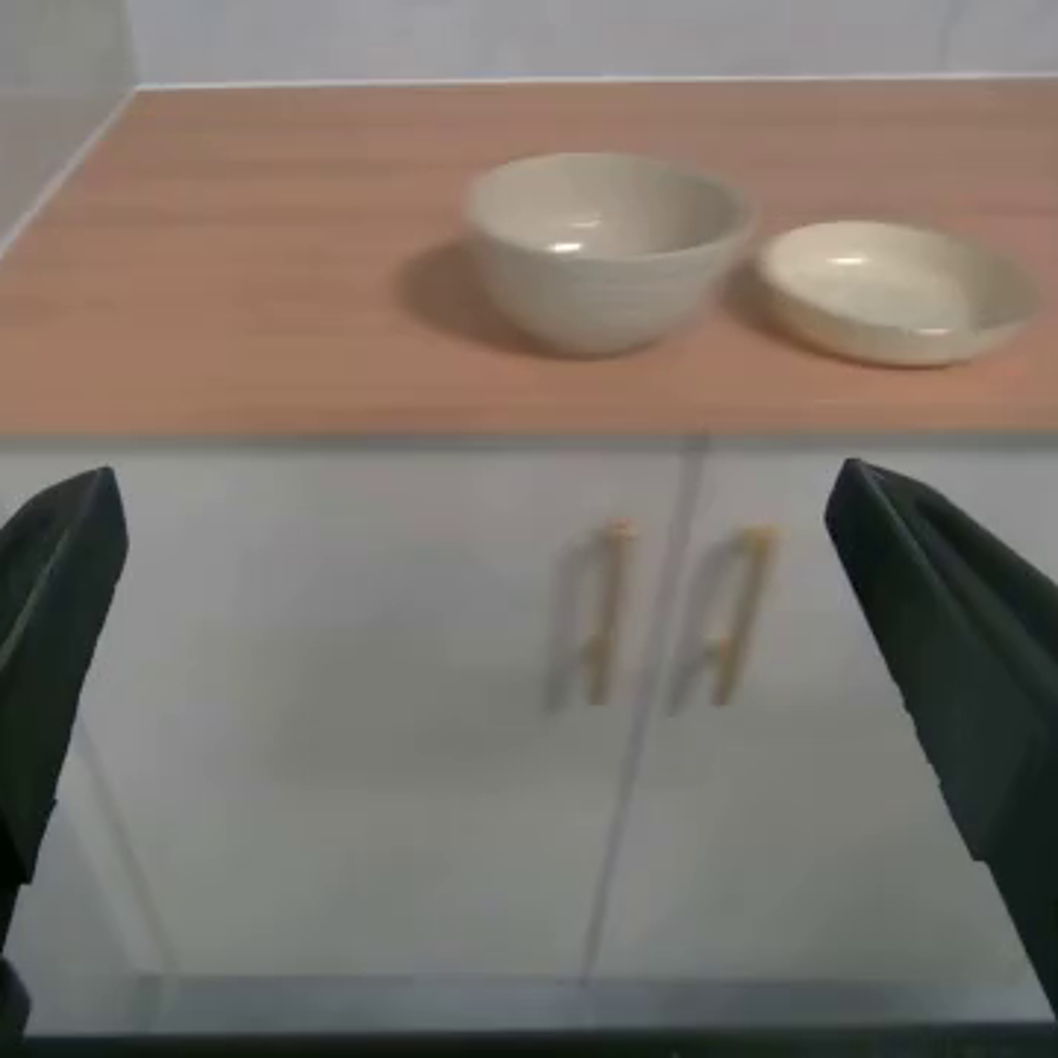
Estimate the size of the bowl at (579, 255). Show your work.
True size ≈ 12.4 cm
Edge pixels: (474, 255), (733, 255)
Size in pixels = 733 - 474 = 259 px
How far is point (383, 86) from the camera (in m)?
0.912
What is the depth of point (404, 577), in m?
0.578
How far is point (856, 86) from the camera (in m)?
0.892
